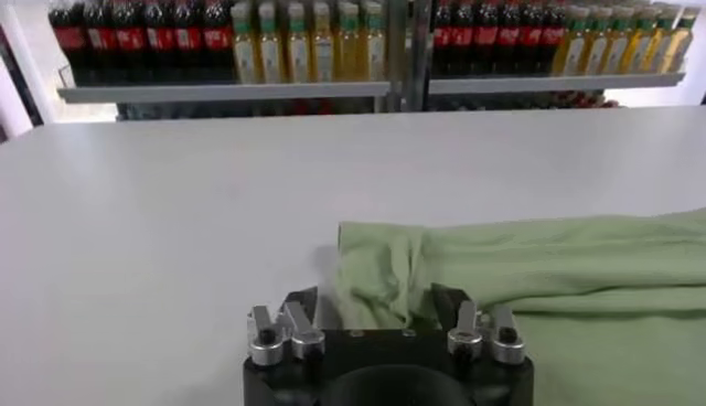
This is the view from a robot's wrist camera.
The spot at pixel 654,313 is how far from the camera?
0.230 m

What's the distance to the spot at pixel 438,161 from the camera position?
0.434 m

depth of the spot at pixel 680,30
1.125 m

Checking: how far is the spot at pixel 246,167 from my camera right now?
0.411 m

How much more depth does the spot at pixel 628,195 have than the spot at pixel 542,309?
0.133 m

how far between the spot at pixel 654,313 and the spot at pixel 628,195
0.188 m

